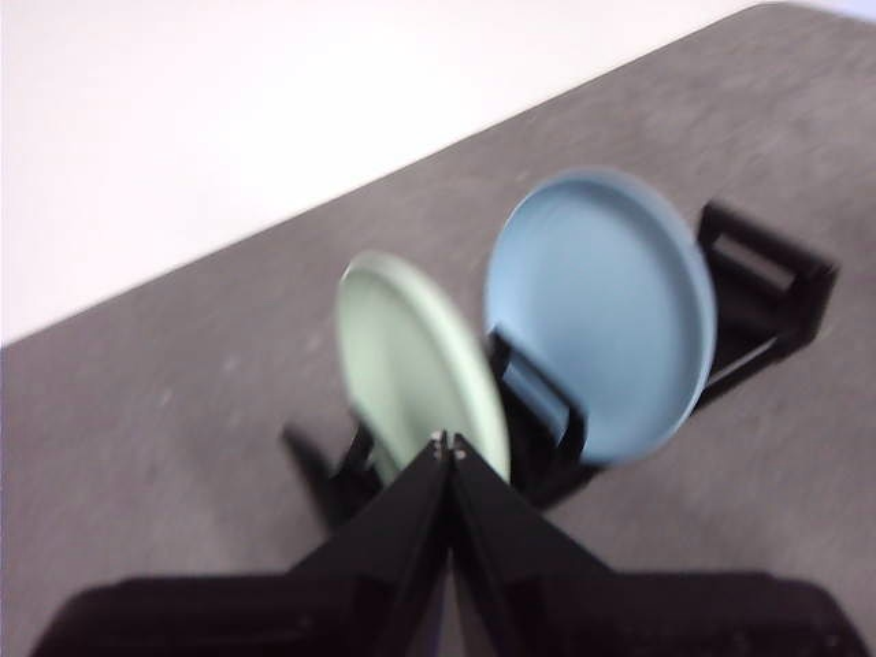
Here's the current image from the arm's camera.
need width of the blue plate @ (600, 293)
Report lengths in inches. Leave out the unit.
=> 7.2
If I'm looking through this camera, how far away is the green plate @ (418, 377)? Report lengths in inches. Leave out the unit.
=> 16.4
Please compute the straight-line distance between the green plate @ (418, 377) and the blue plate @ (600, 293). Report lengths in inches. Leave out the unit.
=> 5.3
